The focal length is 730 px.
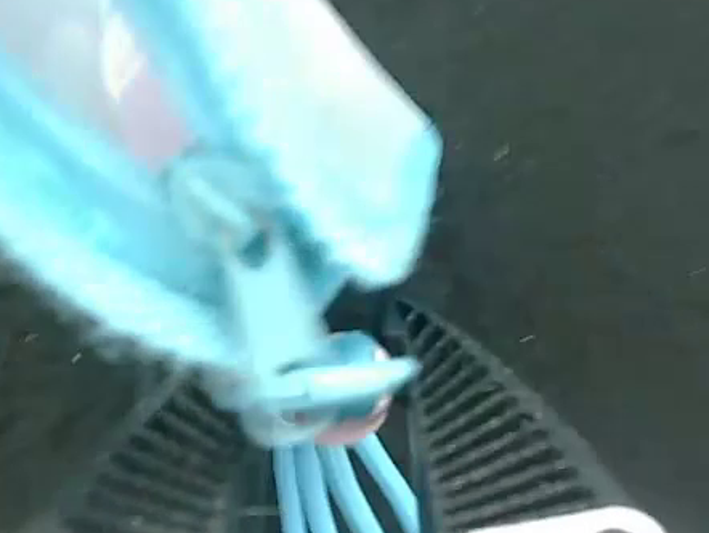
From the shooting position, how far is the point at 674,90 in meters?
0.325

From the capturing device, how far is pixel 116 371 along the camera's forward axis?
202mm

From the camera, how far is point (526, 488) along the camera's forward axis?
0.090 metres

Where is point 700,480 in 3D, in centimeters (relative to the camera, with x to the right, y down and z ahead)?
(11.7, 7.2, 24.7)

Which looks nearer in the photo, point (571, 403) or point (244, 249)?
point (244, 249)

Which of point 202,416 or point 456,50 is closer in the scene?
point 202,416

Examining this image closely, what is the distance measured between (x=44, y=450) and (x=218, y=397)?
107mm

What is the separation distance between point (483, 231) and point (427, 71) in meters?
0.071

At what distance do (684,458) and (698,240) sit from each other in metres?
0.092

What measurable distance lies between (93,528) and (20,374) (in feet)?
0.413

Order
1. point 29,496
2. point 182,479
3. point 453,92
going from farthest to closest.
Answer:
point 453,92
point 29,496
point 182,479

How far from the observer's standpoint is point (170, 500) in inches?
3.54

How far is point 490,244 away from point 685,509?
0.353ft

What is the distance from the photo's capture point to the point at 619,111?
308 mm

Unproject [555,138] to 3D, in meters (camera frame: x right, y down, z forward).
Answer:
(0.082, -0.052, 0.290)

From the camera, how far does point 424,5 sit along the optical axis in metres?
0.297

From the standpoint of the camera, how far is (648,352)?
0.262 metres

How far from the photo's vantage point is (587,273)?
10.53 inches

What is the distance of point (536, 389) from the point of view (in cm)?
24.0

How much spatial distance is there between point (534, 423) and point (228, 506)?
1.61 inches

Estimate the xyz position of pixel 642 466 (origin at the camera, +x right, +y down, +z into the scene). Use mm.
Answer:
(95, 66, 242)

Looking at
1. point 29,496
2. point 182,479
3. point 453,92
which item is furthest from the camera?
point 453,92
